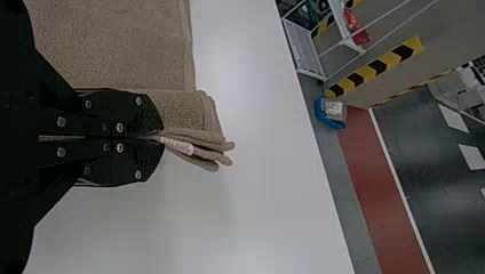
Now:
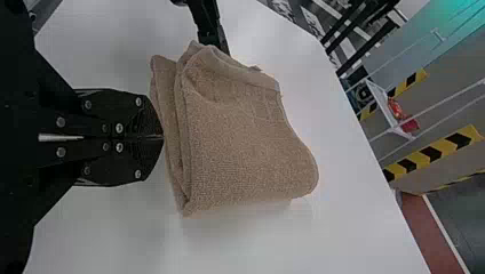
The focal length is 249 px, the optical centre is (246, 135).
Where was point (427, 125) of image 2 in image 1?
[377, 36]
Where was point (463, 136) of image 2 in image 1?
[408, 48]
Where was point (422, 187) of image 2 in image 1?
[368, 101]
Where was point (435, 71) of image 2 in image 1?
out of view
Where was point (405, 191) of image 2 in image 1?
[352, 105]
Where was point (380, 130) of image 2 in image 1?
[333, 43]
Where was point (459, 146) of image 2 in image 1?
[402, 58]
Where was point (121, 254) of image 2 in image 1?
out of view
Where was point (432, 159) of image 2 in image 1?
[378, 72]
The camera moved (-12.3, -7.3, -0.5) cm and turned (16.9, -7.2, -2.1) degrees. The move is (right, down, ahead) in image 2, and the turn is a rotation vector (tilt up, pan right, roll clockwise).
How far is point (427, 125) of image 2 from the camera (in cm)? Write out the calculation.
Same point in image 1: (377, 36)
Lens distortion: small
Without the rotation = (377, 36) rotated by (-16.9, 7.2, 2.1) degrees = (411, 115)
Shift in x = 411 − 427 = -16 px
Pixels from centre = 411 − 246 = 165 px
Depth = (focal length × move right − pixels from centre × move ahead) ÷ shift = (249 × (-12.3) − 165 × (-0.5)) ÷ (-16) = (-3062.7 − (-82.5)) ÷ (-16) = -2980.2 ÷ (-16) = 186.3 cm
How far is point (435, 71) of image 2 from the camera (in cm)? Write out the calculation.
Same point in image 1: out of view, so can't triangulate
Estimated depth ≈ 196.9 cm
